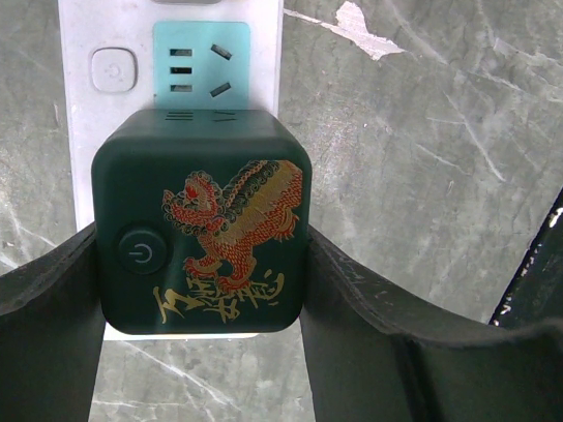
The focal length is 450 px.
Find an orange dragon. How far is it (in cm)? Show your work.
Position in the image: (240, 215)
Edges: (231, 180), (249, 286)
Size in pixels = √((249 − 231)² + (286 − 180)²) = 108 px
True size ≈ 2.9 cm
Distance = focal length × true size ÷ size in pixels = 450 × 2.9 ÷ 108 = 12.1 cm
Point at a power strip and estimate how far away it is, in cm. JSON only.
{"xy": [109, 13], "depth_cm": 15.2}
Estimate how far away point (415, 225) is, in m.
0.216
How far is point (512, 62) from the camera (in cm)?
19.5
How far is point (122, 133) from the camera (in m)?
0.114
